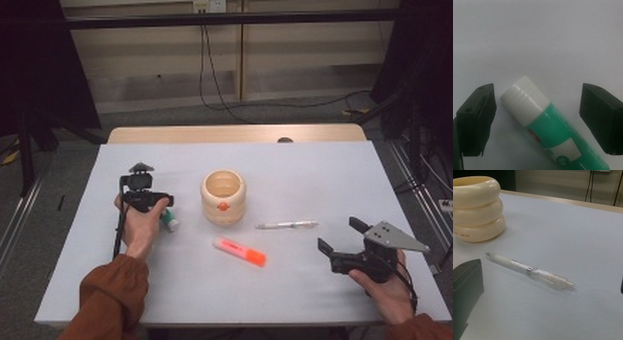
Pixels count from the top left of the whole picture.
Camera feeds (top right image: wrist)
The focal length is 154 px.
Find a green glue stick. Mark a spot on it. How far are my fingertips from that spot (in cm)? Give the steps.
Where the fingertips would meet: pixel (536, 95), depth ~ 11.4 cm
Green glue stick: pixel (546, 127), depth ~ 9.5 cm
Ahead = object depth - fingertip depth = 9.5 - 11.4 = -1.9 cm
Right of the fingertips ~ 0.5 cm
Down from the fingertips ~ 1.9 cm
Distance = sqrt(ahead**2 + right**2 + down**2) = sqrt((-1.9)**2 + 0.5**2 + 1.9**2) = 2.7 cm
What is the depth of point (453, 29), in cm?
12.8
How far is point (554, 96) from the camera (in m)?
0.126
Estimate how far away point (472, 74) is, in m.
0.122
